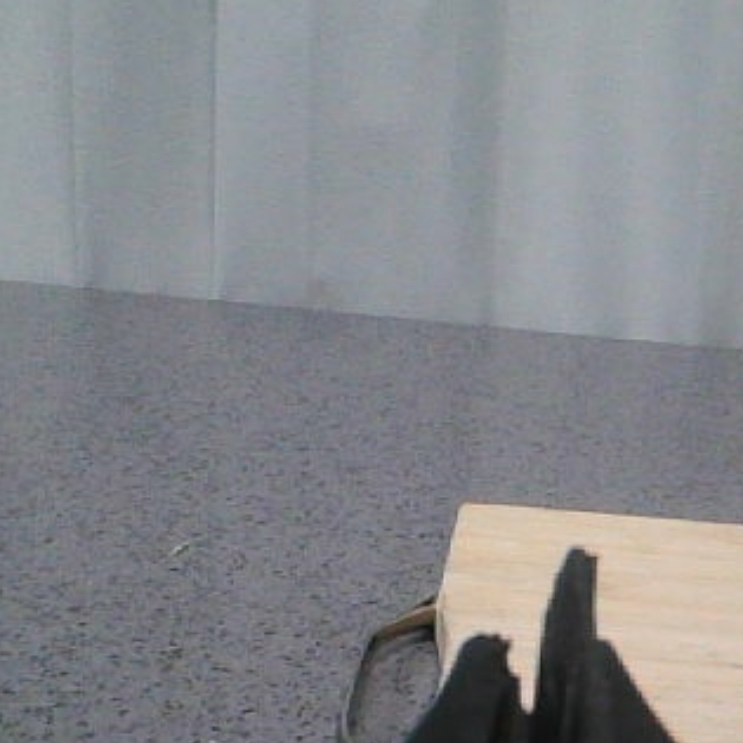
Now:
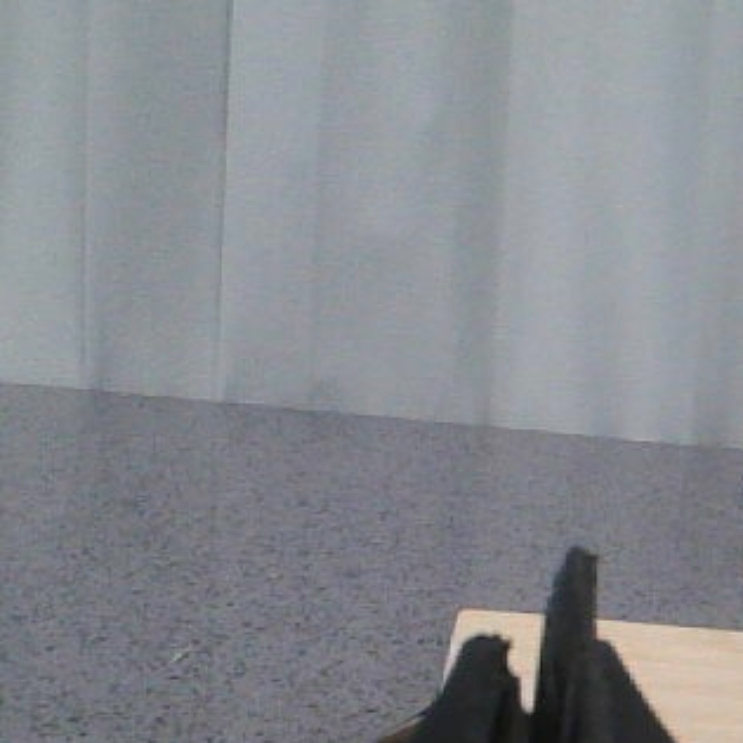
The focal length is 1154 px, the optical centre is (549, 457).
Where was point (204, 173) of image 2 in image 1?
[193, 61]
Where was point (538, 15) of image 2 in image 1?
out of view
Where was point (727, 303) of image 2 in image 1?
[734, 197]
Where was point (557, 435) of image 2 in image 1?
[560, 334]
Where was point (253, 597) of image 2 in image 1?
[253, 492]
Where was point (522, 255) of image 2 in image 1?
[523, 148]
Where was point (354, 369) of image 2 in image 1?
[353, 266]
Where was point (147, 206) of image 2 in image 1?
[136, 96]
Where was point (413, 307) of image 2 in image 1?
[412, 203]
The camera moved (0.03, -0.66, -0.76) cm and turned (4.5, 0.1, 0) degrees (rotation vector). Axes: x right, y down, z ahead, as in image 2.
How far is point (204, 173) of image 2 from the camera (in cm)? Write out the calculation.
Same point in image 1: (193, 61)
Lens distortion: small
Without the rotation = (193, 61) rotated by (-4.5, -0.1, 0) degrees = (199, 160)
Shift in y = 160 - 173 = -13 px
Pixels from centre = 160 - 457 = -297 px
Depth = (focal length · move down - pixels from centre · move ahead) / shift = (1154 · (-0.66) - (-297) · (-0.76)) / (-13) = (-761.64 - 225.72) / (-13) = -987.36 / (-13) = 76.0 cm
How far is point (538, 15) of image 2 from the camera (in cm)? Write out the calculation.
Same point in image 1: out of view, so can't triangulate
Depth by eye ≈ 73.8 cm
